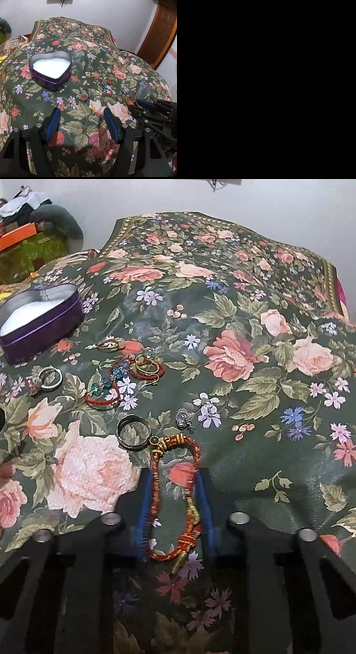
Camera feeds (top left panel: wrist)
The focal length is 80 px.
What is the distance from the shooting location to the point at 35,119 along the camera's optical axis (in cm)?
10.3

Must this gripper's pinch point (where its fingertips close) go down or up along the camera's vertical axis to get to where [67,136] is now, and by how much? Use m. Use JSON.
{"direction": "down", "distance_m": 0.038}

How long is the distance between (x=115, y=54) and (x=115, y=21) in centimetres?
158.8

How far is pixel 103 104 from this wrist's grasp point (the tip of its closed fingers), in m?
0.054

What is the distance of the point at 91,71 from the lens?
22.6cm

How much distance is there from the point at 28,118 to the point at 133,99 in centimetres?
23.4

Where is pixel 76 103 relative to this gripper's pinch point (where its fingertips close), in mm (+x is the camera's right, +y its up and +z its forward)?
(-12, 6, 21)

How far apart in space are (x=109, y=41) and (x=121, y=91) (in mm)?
683

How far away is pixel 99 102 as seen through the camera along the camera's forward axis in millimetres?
167

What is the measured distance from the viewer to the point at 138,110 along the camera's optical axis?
152mm

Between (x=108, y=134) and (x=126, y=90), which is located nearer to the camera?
(x=108, y=134)

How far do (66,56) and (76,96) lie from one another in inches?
4.07

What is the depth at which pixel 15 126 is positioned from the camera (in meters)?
0.089

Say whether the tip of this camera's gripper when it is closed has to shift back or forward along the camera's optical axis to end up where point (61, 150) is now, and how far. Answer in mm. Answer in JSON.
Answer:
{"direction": "back", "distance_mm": 39}

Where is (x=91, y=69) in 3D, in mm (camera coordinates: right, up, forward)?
(10, 53, 228)

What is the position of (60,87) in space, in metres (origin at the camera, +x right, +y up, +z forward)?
(-0.054, 0.003, 0.157)

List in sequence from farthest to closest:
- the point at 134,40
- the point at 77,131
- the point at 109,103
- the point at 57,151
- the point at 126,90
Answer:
the point at 134,40 → the point at 126,90 → the point at 109,103 → the point at 77,131 → the point at 57,151

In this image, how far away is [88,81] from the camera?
7.89 inches

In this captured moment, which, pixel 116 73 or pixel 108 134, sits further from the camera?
pixel 116 73

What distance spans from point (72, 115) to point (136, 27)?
225.3 cm

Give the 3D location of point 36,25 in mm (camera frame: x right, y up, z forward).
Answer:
(-381, 478, 407)

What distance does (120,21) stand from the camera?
121.6 centimetres

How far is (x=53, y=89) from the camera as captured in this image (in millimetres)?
151

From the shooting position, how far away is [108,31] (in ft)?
2.388

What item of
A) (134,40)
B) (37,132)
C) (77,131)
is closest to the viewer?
(37,132)

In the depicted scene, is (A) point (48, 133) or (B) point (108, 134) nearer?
(A) point (48, 133)

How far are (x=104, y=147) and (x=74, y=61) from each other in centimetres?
21.3
